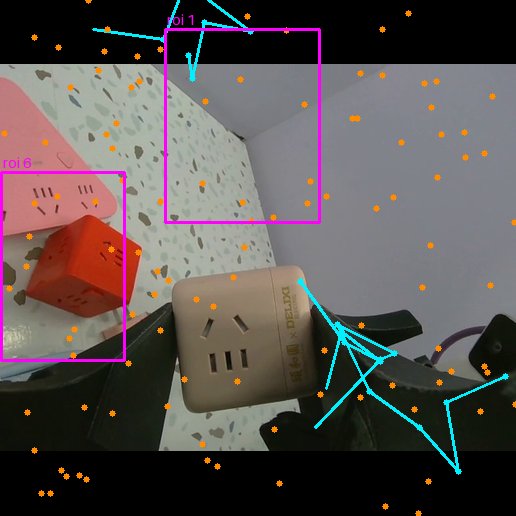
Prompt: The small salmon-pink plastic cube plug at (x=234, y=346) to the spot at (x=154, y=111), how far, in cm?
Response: approximately 47.9cm

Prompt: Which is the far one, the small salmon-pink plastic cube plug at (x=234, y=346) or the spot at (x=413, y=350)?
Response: the spot at (x=413, y=350)

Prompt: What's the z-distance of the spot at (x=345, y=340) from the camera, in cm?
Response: approximately 9.7cm

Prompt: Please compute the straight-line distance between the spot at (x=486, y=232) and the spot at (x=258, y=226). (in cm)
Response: approximately 46.6cm

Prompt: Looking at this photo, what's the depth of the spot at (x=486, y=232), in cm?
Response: approximately 61.1cm

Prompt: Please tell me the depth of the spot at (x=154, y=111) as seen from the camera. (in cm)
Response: approximately 49.1cm

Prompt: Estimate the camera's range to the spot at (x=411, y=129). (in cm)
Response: approximately 68.6cm

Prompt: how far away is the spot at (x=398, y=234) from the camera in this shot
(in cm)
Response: approximately 67.8cm

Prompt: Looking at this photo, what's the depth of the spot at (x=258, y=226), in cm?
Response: approximately 72.8cm

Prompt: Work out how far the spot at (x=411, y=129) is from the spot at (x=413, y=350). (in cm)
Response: approximately 47.8cm

